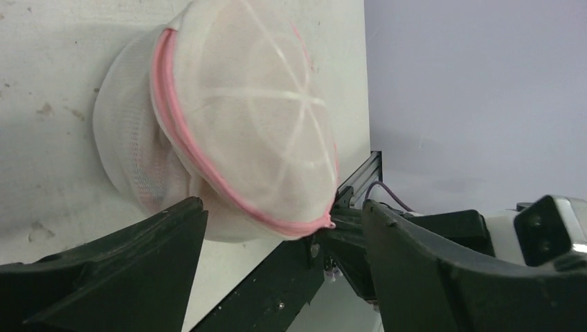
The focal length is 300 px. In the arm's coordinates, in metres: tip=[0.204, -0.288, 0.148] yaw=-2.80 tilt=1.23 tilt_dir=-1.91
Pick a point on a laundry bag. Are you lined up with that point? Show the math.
Laundry bag: pixel (212, 133)
Where the gripper would land if lowered vertically: (250, 200)
Gap right in the image ≈ -0.017 m
Gap up in the image ≈ 0.035 m
Image right, in the arm's axes = (cos(yaw), sin(yaw)) = (cos(-2.80), sin(-2.80)) = (-0.942, -0.335)
Image up, in the arm's axes = (-sin(yaw), cos(yaw)) = (0.335, -0.942)
Move = gap right × image right + gap up × image up = -0.017 × (-0.942, -0.335) + 0.035 × (0.335, -0.942) = (0.028, -0.027) m
Target = tip + move = (0.204, -0.288) + (0.028, -0.027) = (0.232, -0.315) m
Length of the move = √(0.028² + (-0.027)²) = 0.039 m
Lined up (within 0.02 m)? 0.039 ≥ 0.02, so no
